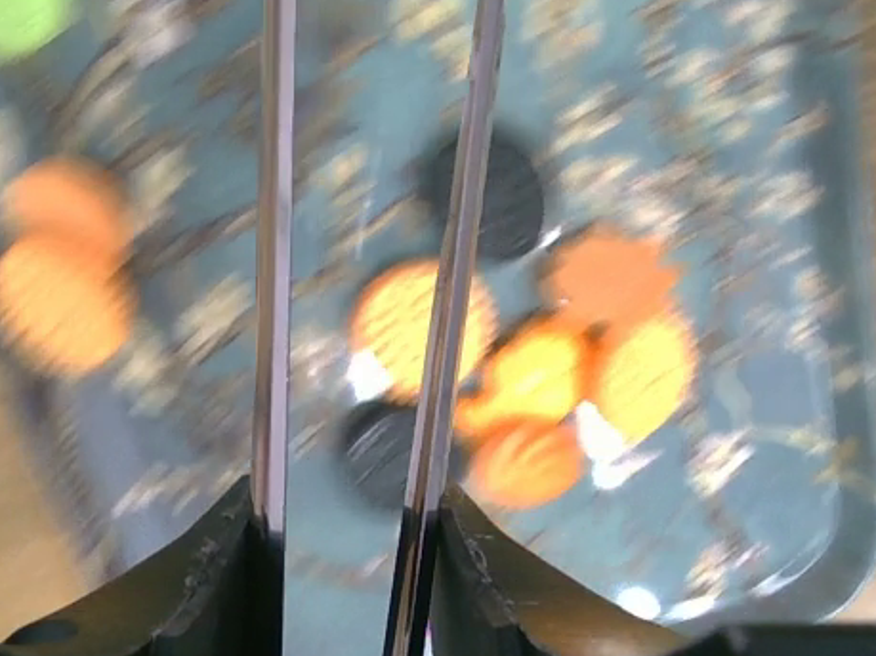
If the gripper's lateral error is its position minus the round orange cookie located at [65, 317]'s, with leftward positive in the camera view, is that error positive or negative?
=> negative
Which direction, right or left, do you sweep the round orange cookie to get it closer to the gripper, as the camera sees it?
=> right
